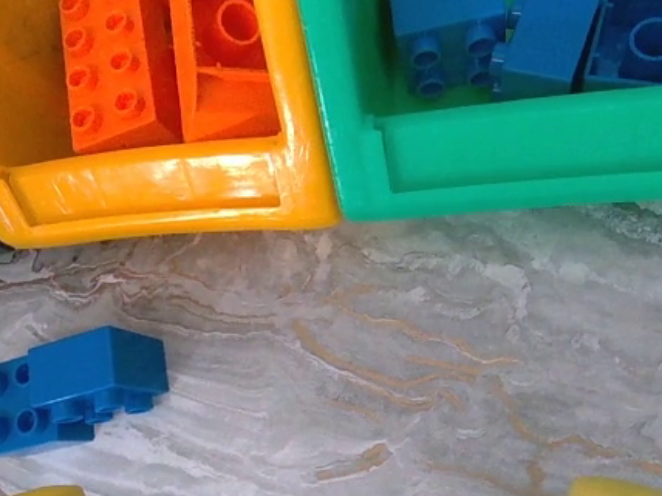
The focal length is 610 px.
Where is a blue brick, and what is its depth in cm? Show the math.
Pixel: (71, 387)
Opposite edges: (29, 392), (164, 359)
Span in the image = sqrt((164 - 29)^2 + (392 - 359)^2) = 139 px
Real span: about 4.3 cm
Distance from the camera = focal length * real span / span in the image = 610 * 4.3 / 139 = 18.9 cm
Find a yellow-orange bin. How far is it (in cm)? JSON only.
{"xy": [149, 190], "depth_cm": 18.4}
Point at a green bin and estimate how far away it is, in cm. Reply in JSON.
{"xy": [566, 150], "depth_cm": 14.9}
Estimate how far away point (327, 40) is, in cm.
14.2
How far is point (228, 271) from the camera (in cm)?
21.4
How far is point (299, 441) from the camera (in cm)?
19.2
